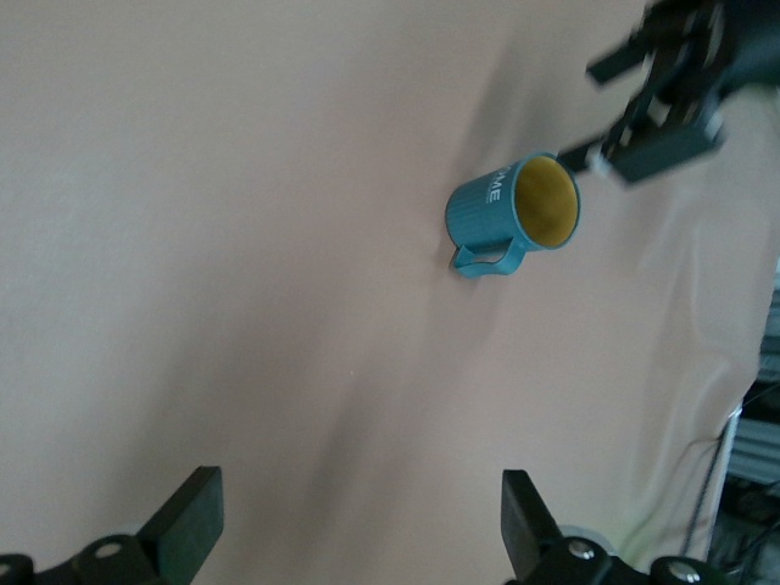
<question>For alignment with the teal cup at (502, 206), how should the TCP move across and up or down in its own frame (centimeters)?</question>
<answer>9.9 cm to the right, then 11.7 cm up</answer>
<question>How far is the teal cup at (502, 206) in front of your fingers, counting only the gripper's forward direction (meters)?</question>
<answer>0.232 m</answer>
